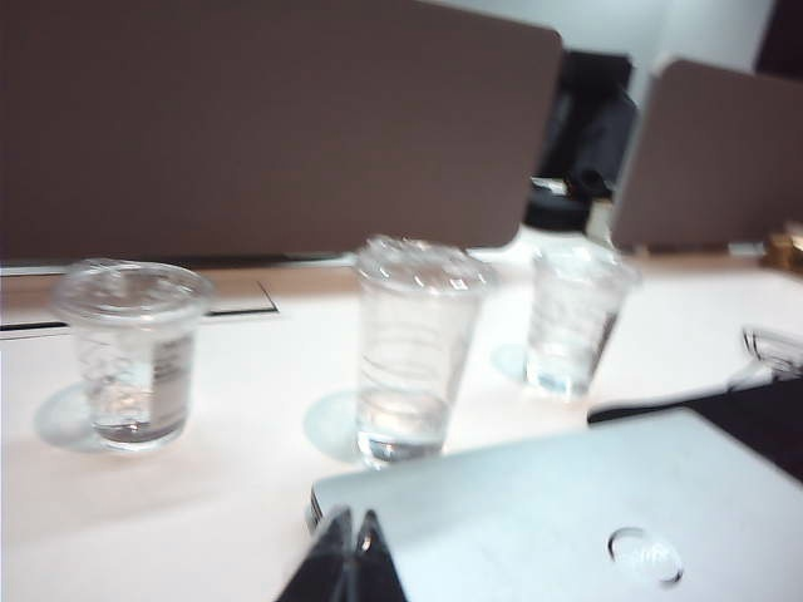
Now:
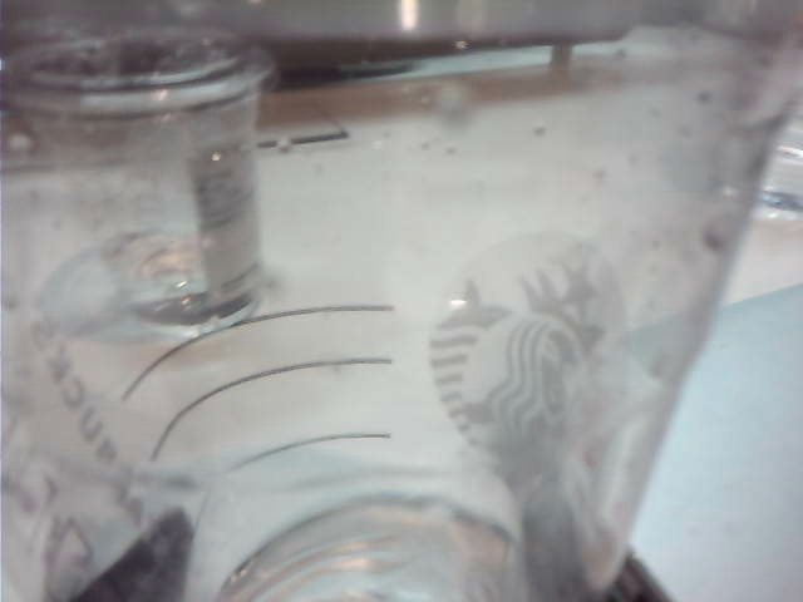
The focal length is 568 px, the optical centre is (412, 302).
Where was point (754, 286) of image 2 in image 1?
[515, 440]
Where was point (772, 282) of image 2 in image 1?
[528, 438]
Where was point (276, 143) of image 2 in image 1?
[222, 314]
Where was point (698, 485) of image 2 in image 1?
[401, 547]
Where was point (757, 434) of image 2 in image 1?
[447, 523]
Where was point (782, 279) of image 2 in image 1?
[535, 436]
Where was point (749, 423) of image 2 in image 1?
[446, 517]
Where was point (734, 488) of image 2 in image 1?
[420, 549]
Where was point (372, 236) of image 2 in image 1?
[274, 390]
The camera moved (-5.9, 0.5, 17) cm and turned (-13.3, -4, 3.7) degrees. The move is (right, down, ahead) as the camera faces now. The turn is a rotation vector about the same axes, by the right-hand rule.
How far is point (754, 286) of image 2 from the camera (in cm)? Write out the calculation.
Match in image 1: (515, 440)
Lens distortion: small
Corrected for the turn = (515, 440) rotated by (13.3, 4, -3.7) degrees = (558, 299)
Shift in x = 558 − 754 = -196 px
Pixels from centre = 558 − 412 = 146 px
Depth = (focal length × move right − pixels from centre × move ahead) / shift = (568 × (-5.9) − 146 × 17) / (-196) = (-3351.2 − 2482) / (-196) = -5833.2 / (-196) = 29.8 cm
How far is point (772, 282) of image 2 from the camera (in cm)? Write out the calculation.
Match in image 1: (528, 438)
Lens distortion: small
Corrected for the turn = (528, 438) rotated by (13.3, 4, -3.7) degrees = (571, 296)
Shift in x = 571 − 772 = -201 px
Pixels from centre = 571 − 412 = 159 px
Depth = (focal length × move right − pixels from centre × move ahead) / shift = (568 × (-5.9) − 159 × 17) / (-201) = (-3351.2 − 2703) / (-201) = -6054.2 / (-201) = 30.1 cm
